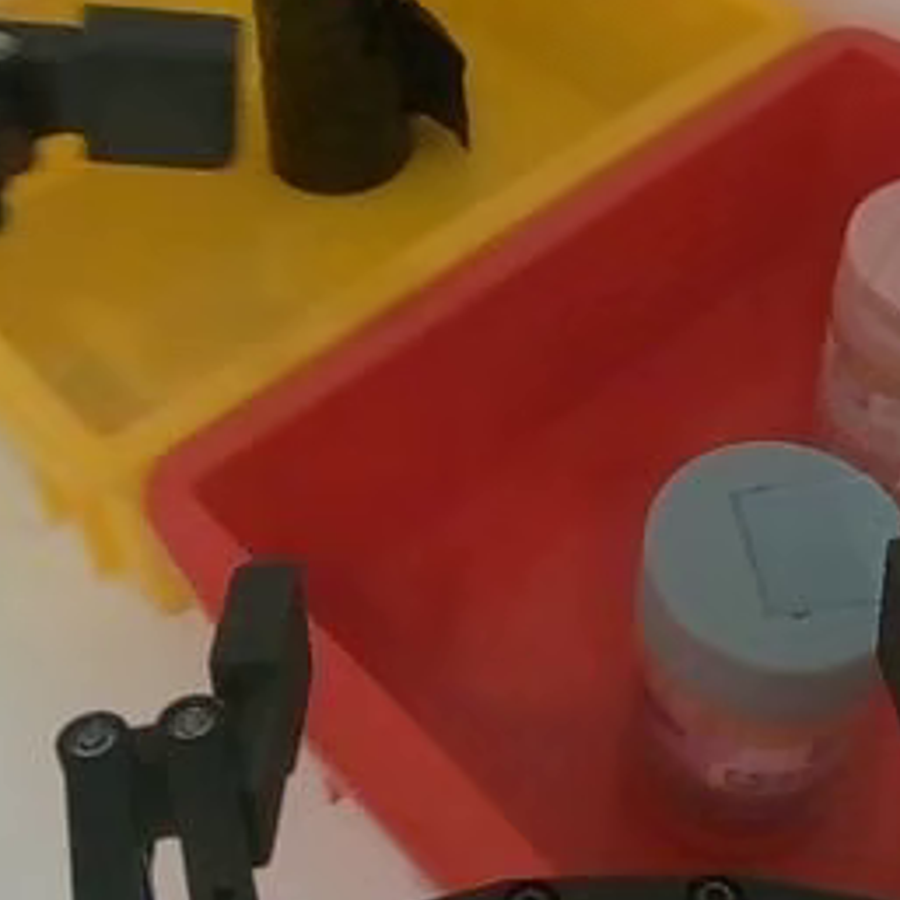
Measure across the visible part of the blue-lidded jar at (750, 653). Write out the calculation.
True size ≈ 6.8 cm
Endpoints: (721, 792), (795, 442)
Size in the image = √((795 − 721)² + (792 − 442)²) = 358 px
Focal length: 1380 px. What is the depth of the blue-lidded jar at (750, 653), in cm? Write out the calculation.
Distance from the camera = focal length × true size / size in the image = 1380 × 6.8 / 358 = 26.2 cm
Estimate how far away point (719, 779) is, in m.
0.263
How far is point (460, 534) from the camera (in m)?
0.346
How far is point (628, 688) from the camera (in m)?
0.318
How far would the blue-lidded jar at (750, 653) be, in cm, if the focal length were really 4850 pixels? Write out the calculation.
Distance from the camera = focal length × true size / size in the image = 4850 × 6.8 / 358 = 92.1 cm
